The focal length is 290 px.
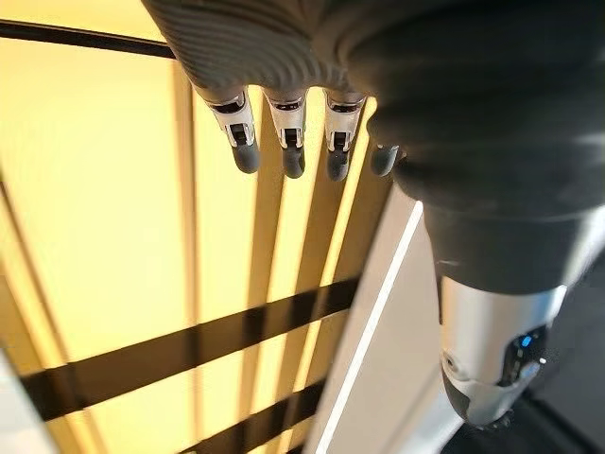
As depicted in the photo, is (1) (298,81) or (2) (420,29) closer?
(2) (420,29)

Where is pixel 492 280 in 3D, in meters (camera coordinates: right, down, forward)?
(0.043, 0.009, 0.069)

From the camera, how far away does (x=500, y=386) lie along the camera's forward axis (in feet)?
0.283

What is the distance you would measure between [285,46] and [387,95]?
0.029 m

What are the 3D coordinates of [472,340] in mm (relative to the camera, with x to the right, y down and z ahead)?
(45, 27, 82)

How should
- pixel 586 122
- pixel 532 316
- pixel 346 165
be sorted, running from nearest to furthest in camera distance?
pixel 586 122, pixel 532 316, pixel 346 165

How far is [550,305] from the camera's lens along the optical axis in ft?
0.229

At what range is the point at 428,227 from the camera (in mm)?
75

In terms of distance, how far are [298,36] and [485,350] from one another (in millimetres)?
93

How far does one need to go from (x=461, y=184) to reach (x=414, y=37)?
0.094 feet

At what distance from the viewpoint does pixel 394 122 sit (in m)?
0.063

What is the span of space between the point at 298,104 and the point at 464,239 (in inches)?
3.74

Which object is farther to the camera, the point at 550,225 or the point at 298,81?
the point at 298,81

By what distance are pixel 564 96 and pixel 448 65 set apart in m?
0.019

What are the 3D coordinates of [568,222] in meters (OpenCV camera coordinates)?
(0.050, -0.004, 0.057)

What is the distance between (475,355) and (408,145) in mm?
61

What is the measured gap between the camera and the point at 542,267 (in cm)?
6.4

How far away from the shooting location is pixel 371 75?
0.201 feet

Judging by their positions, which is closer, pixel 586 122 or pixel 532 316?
pixel 586 122

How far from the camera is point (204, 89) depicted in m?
0.091

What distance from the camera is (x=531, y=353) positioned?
0.078 metres

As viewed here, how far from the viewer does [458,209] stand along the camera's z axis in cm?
6.4

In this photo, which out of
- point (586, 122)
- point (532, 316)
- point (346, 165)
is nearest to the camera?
point (586, 122)
